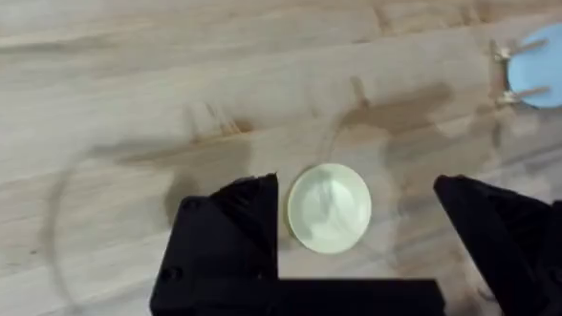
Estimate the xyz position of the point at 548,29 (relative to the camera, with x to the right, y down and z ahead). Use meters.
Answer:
(0.419, -0.202, 0.549)

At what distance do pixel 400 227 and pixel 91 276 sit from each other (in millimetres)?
384

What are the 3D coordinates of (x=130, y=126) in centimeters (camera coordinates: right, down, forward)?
(-16.6, -3.5, 38.2)

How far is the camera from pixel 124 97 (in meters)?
0.382

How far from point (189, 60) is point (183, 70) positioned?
0.014 m

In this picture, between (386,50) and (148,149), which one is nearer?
(148,149)

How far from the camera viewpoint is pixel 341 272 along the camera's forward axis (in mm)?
451

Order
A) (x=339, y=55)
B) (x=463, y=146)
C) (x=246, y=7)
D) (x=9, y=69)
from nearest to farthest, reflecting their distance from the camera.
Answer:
(x=9, y=69) → (x=246, y=7) → (x=339, y=55) → (x=463, y=146)

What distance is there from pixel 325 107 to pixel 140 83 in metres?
0.225

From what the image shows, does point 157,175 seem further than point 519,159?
No

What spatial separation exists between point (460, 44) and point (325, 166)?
292 mm

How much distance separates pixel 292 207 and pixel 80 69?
0.284m

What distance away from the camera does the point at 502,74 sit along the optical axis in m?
0.549

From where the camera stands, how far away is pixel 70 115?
0.366 m

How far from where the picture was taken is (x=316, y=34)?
1.498 ft

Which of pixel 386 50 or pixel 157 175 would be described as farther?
pixel 386 50

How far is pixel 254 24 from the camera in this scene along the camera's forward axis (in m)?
0.432

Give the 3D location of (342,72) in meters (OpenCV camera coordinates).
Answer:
(0.082, -0.115, 0.465)

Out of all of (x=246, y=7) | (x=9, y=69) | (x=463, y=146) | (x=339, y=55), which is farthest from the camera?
(x=463, y=146)

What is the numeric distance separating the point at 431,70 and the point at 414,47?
0.139 ft

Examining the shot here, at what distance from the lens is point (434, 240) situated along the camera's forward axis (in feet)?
1.631

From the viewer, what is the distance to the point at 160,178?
0.389 m

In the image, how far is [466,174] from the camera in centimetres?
51.9
